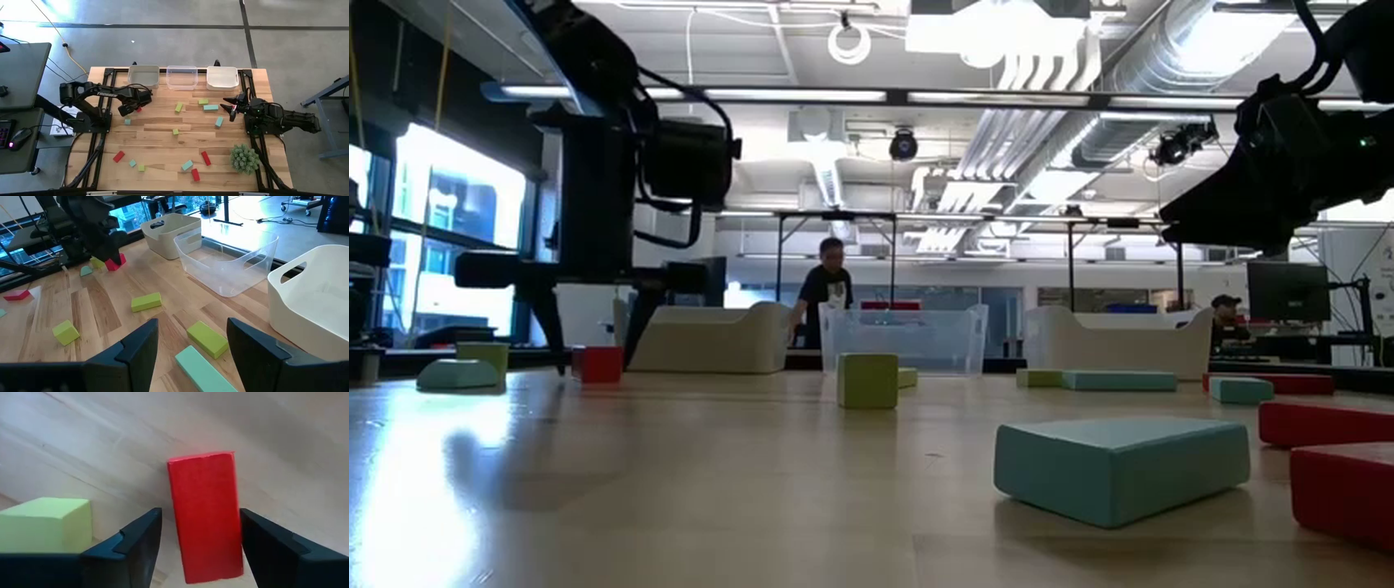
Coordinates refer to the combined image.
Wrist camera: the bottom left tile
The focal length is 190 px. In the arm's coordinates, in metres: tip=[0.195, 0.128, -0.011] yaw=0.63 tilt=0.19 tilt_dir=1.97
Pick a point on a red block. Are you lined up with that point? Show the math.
Red block: at (205, 524)
Spot straight below the gripper: (203, 517)
Gap right in the image ≈ -0.002 m
Gap up in the image ≈ 0.005 m (measured in the arm's xy plane; from this camera angle, the point appears below the landing spot)
Image right, in the arm's axes = (cos(yaw), sin(yaw)) = (cos(0.63), sin(0.63)) = (0.808, 0.589)
Image up, in the arm's axes = (-sin(yaw), cos(yaw)) = (-0.589, 0.808)
Move = gap right * image right + gap up * image up = -0.002 * (0.808, 0.589) + 0.005 * (-0.589, 0.808) = (-0.005, 0.003) m
Target = tip + move = (0.195, 0.128) + (-0.005, 0.003) = (0.190, 0.131) m
Length of the move = sqrt((-0.005)^2 + 0.003^2) = 0.006 m
Lined up (within 0.02 m)? 0.006 < 0.02, so yes
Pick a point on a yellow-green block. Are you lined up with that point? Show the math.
Yellow-green block: at (45, 524)
Spot straight below the gripper: (203, 517)
Gap right in the image ≈ -0.074 m
Gap up in the image ≈ 0.006 m (measured in the arm's xy plane; from this camera angle, the point appears below the landing spot)
Image right, in the arm's axes = (cos(yaw), sin(yaw)) = (cos(0.63), sin(0.63)) = (0.808, 0.589)
Image up, in the arm's axes = (-sin(yaw), cos(yaw)) = (-0.589, 0.808)
Move = gap right * image right + gap up * image up = -0.074 * (0.808, 0.589) + 0.006 * (-0.589, 0.808) = (-0.063, -0.039) m
Target = tip + move = (0.195, 0.128) + (-0.063, -0.039) = (0.132, 0.089) m
Length of the move = sqrt((-0.063)^2 + (-0.039)^2) = 0.074 m
Lined up (within 0.02 m)? 0.074 >= 0.02, so no
